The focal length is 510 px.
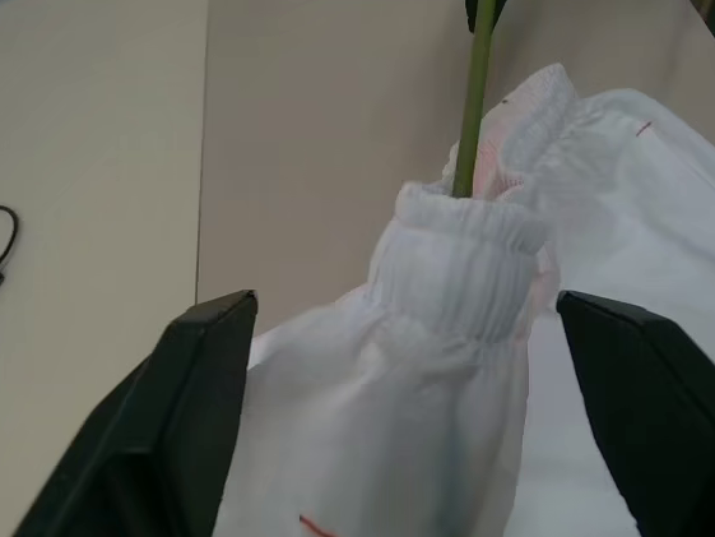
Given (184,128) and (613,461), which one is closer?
(613,461)

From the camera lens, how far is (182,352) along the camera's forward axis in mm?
71

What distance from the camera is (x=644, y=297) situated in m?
0.247

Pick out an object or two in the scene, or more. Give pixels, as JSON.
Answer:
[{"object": "stretchy waistband", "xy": [456, 250]}]

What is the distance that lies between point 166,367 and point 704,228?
0.900 ft

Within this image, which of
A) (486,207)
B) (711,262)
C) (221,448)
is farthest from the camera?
(711,262)

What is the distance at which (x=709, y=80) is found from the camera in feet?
0.963

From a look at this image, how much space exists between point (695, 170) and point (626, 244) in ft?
0.173

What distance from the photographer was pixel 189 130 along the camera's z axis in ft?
1.410

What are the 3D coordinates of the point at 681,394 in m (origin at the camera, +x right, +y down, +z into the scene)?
(0.044, 0.017, 0.066)

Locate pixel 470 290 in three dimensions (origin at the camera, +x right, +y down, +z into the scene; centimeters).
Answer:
(2.2, 0.4, 9.9)

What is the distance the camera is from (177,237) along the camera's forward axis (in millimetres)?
376

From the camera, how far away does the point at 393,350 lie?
97mm

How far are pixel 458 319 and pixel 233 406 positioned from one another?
0.149 ft

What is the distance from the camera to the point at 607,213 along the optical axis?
27.1 cm

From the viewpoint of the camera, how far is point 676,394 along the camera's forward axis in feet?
0.220

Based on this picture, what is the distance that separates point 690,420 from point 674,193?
24.0 centimetres

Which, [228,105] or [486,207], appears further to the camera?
[228,105]
